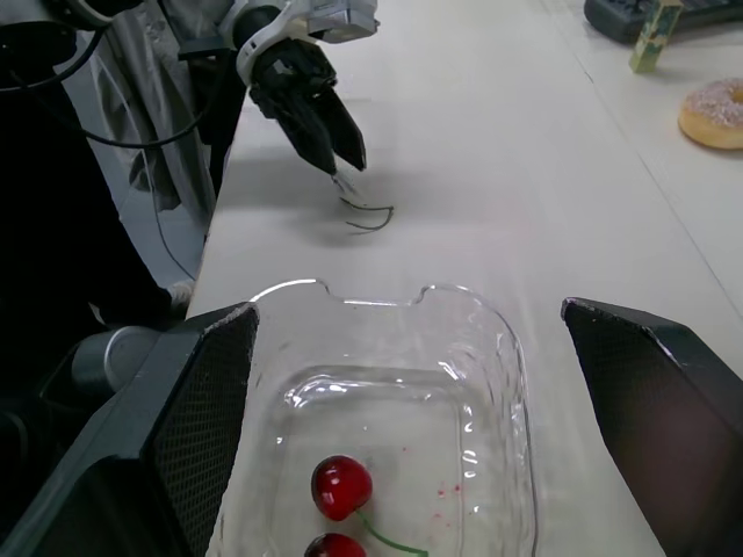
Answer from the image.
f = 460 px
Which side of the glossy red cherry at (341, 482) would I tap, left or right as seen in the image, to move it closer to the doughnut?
left
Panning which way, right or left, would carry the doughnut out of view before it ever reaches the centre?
left
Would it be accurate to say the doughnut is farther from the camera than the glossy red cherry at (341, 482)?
yes
